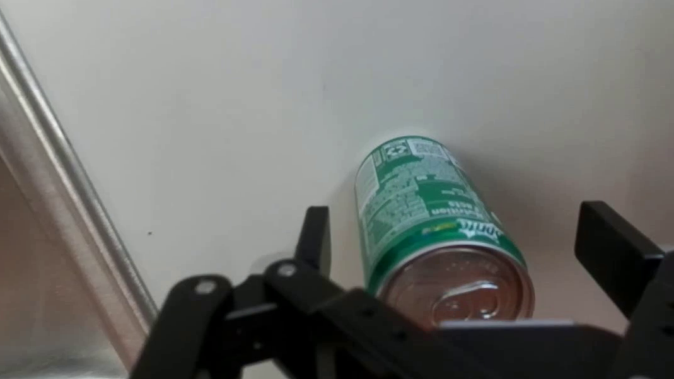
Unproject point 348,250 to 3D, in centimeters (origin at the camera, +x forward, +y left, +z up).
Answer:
(26.4, -0.7, -3.4)

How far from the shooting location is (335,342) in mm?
91

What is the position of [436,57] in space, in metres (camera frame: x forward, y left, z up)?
(0.217, -0.048, 0.064)

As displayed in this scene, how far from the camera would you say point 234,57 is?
8.49 inches

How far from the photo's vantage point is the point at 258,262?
10.47 inches

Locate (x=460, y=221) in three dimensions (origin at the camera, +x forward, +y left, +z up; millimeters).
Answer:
(154, -42, -11)

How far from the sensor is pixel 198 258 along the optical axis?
10.40 inches

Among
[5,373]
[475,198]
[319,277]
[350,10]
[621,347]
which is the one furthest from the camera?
[5,373]

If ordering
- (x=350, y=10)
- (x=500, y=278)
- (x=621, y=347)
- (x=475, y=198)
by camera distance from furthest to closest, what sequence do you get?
(x=350, y=10), (x=475, y=198), (x=500, y=278), (x=621, y=347)

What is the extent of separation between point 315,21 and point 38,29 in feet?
0.401

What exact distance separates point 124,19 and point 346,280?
0.576ft

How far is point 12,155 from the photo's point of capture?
0.779 feet

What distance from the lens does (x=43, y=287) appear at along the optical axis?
279mm

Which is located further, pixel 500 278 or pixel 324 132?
pixel 324 132

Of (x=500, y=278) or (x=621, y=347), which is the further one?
(x=500, y=278)

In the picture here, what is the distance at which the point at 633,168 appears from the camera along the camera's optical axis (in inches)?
9.63

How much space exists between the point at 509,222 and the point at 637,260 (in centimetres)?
13.8

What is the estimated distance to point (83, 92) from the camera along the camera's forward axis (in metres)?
0.222

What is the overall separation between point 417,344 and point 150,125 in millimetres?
191

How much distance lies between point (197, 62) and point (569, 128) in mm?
190

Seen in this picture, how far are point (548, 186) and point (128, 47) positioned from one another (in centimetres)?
22.4

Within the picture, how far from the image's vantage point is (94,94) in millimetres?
223

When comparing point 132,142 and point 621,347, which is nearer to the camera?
point 621,347
